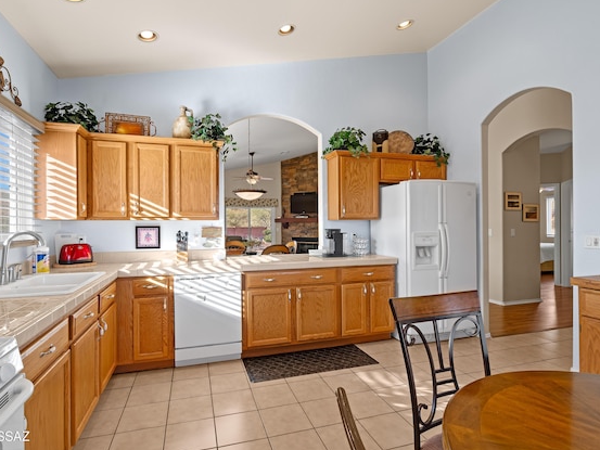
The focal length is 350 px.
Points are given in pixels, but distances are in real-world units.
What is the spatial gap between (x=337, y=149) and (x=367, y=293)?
163cm

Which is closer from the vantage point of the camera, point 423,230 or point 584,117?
point 584,117

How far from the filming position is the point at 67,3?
2381 millimetres

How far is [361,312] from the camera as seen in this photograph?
12.1 ft

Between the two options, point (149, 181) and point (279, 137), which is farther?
point (279, 137)

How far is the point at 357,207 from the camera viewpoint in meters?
3.99

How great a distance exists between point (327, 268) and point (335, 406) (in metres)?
1.34

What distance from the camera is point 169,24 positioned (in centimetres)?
283

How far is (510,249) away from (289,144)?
4.86m

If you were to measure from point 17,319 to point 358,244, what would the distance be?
10.8 feet

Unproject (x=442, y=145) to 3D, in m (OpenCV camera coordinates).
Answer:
(1.77, -0.99, 4.42)

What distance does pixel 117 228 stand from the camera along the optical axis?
347cm

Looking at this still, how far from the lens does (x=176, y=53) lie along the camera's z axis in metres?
3.33

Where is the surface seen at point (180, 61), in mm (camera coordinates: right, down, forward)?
(-1229, -1681, 3488)

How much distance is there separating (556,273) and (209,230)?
24.0 feet

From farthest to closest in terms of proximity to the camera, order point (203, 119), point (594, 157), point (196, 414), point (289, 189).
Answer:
point (289, 189)
point (203, 119)
point (594, 157)
point (196, 414)

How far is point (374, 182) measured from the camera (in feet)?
13.3

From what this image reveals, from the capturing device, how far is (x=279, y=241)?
10.2 metres

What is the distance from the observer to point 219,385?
276 centimetres

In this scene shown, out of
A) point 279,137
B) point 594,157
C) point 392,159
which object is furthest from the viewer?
point 279,137

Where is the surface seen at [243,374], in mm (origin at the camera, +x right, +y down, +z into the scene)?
(-494, 1302, 2974)

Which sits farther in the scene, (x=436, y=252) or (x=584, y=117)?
(x=436, y=252)

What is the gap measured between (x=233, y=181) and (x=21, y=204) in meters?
7.78
